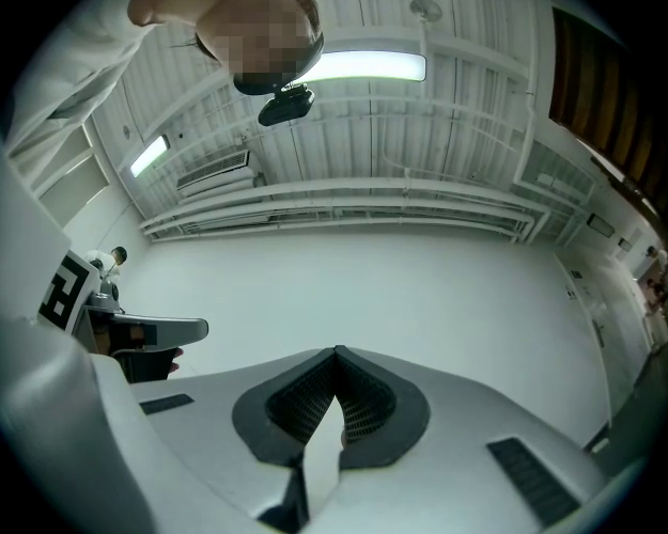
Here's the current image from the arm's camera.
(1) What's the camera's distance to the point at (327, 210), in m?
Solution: 1.550m.
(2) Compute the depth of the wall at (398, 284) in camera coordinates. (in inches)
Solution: 44.1in.
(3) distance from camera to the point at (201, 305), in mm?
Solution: 1180mm.
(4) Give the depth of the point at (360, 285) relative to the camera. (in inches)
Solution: 45.5in.
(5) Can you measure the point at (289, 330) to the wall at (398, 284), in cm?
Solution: 82.0cm.
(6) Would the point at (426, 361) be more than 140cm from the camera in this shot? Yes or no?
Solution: No.
